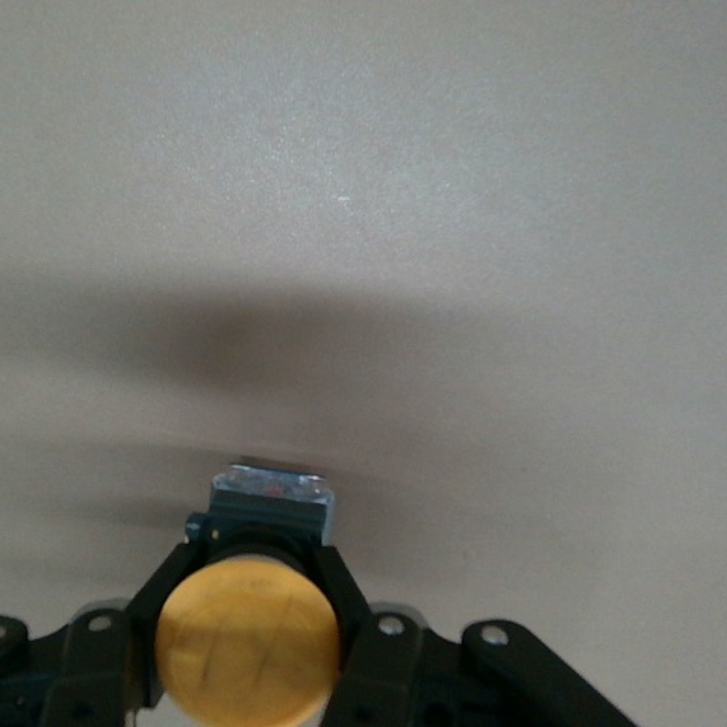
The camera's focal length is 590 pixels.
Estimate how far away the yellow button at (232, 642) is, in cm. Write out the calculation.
True span ≈ 3.7 cm
Edge pixels: (156, 642), (338, 642)
Apparent span = 338 - 156 = 182 px
Depth = focal length * true span / apparent span = 590 * 3.7 / 182 = 12.0 cm
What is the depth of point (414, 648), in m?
0.110
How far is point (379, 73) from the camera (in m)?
0.182
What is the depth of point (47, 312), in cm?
19.7
